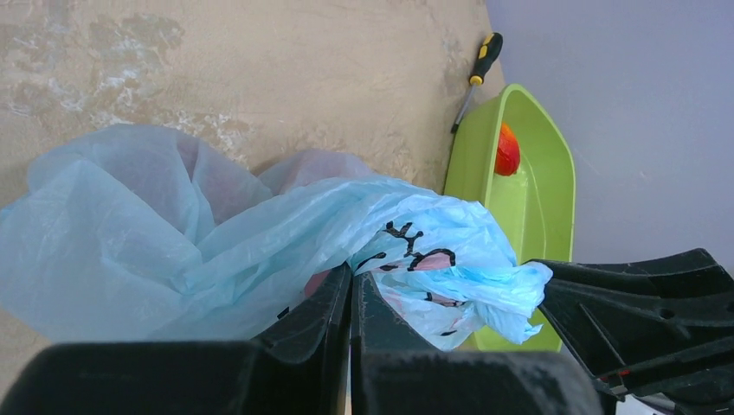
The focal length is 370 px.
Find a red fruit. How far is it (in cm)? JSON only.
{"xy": [508, 147], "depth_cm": 51.6}
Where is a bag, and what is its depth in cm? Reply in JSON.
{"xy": [164, 246], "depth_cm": 19.1}
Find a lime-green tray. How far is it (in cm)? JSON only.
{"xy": [528, 199], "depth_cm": 64.7}
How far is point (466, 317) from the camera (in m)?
0.178
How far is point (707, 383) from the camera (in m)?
0.233
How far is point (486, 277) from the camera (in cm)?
15.9
